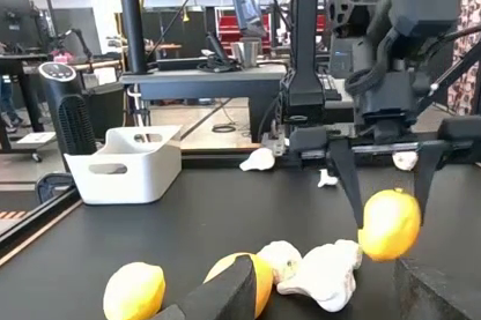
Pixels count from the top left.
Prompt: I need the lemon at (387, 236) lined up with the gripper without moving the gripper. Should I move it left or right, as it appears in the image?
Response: Left

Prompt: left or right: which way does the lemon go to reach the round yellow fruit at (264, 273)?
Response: Left

